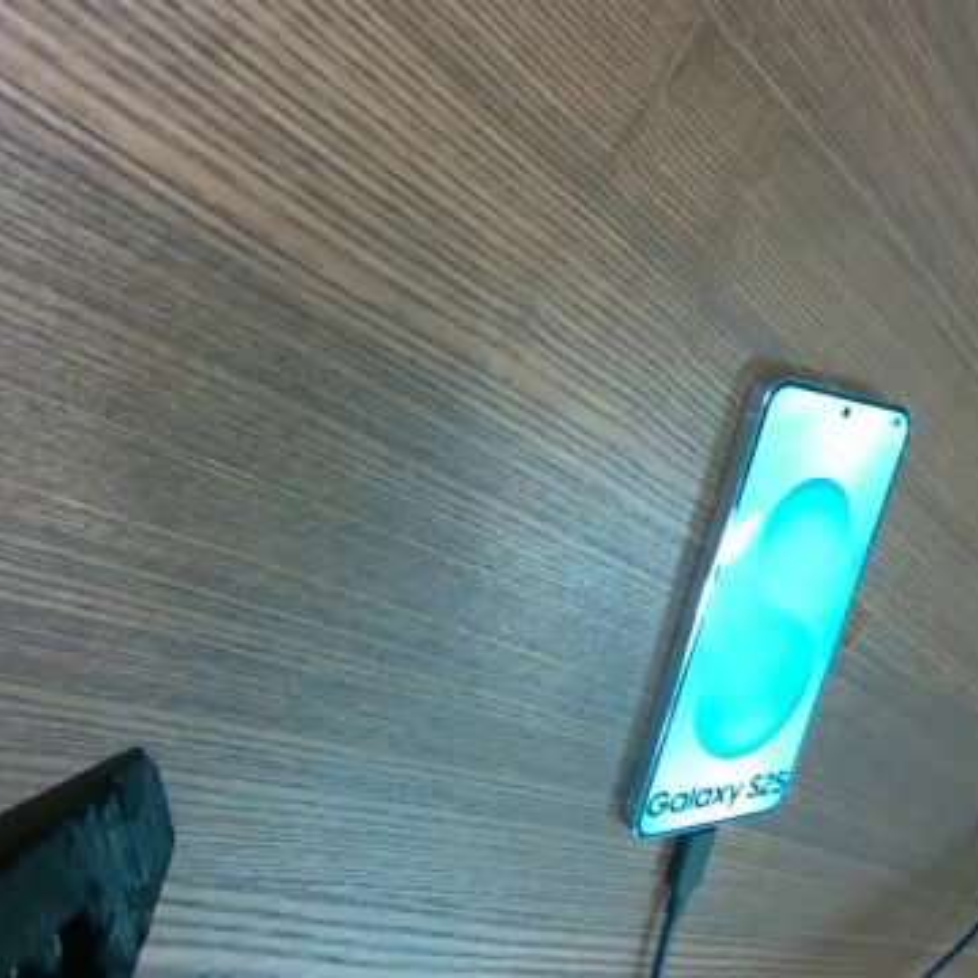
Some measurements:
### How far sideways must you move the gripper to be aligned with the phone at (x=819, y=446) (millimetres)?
Right 62 millimetres

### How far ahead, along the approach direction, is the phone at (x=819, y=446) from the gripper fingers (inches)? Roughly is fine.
About 7 inches

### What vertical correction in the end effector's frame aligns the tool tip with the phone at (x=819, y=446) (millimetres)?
Down 29 millimetres

